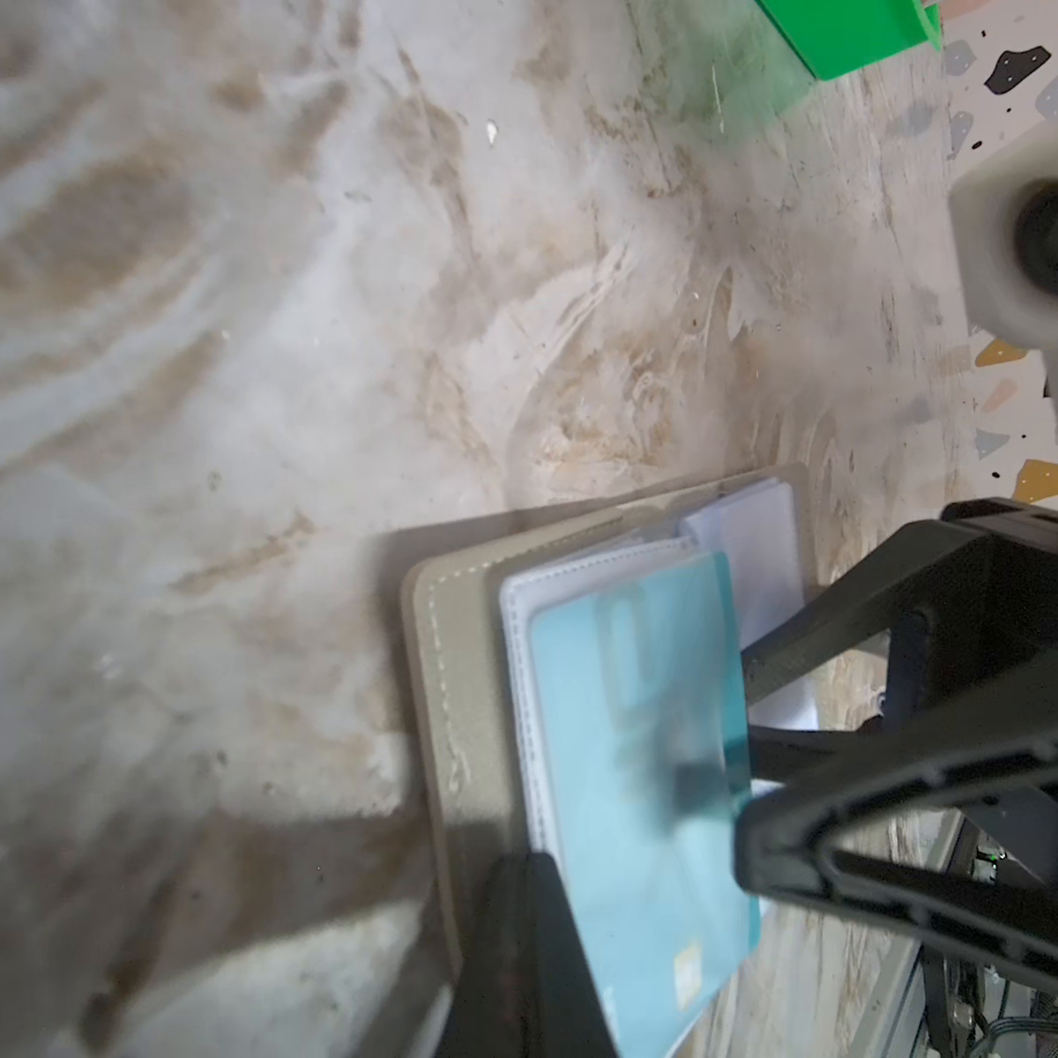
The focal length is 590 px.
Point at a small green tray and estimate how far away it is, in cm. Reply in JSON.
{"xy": [841, 34], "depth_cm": 22.0}
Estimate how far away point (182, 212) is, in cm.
7.1
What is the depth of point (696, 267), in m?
0.164
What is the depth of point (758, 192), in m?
0.198
